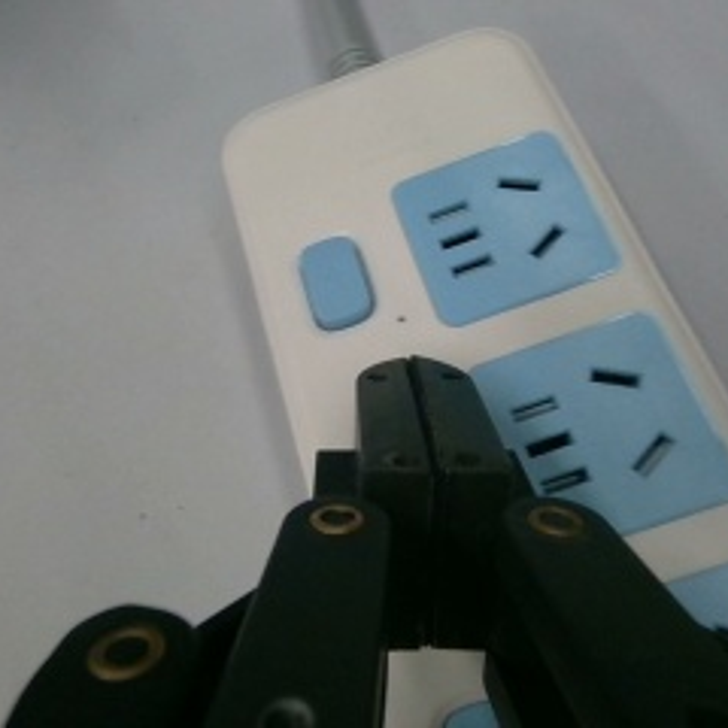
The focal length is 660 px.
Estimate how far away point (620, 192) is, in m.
0.153
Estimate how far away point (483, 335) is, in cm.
11.5
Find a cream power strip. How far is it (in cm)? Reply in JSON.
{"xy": [307, 195], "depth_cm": 13.4}
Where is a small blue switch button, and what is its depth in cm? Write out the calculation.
Location: (335, 280)
Endpoints: (308, 291), (366, 275)
Span in the image = sqrt((366 - 308)**2 + (291 - 275)**2) = 60 px
True span ~ 1.1 cm
Depth = focal length * true span / span in the image = 660 * 1.1 / 60 = 12.1 cm
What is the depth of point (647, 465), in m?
0.102
